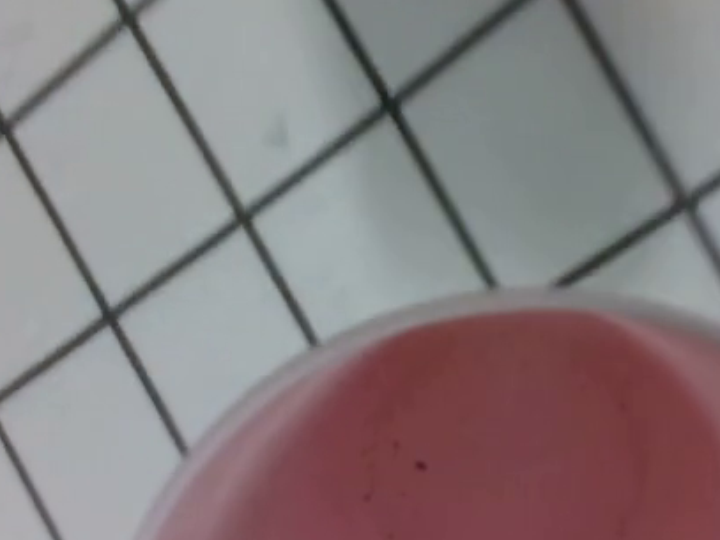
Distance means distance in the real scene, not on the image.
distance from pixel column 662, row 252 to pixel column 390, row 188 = 0.07 metres
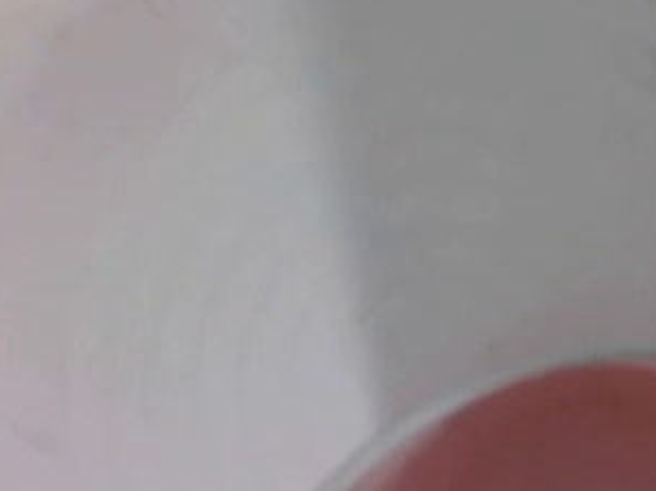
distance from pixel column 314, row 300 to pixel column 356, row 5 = 0.06 metres
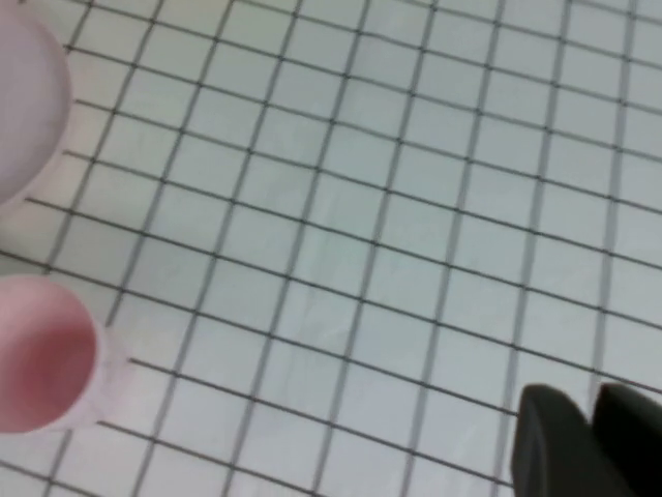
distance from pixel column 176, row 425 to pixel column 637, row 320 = 0.32 metres
